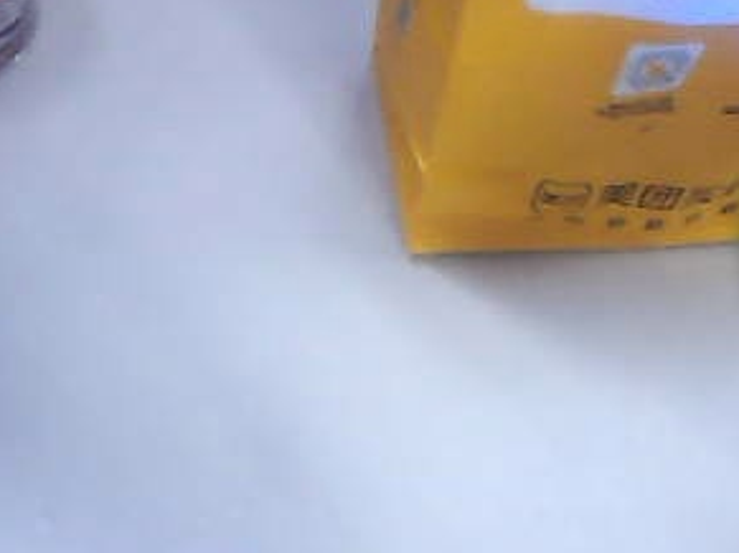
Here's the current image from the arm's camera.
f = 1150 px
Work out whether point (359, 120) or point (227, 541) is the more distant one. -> point (359, 120)
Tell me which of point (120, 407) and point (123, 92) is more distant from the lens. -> point (123, 92)
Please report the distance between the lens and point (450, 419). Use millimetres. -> about 350 millimeters
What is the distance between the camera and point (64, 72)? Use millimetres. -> about 409 millimeters
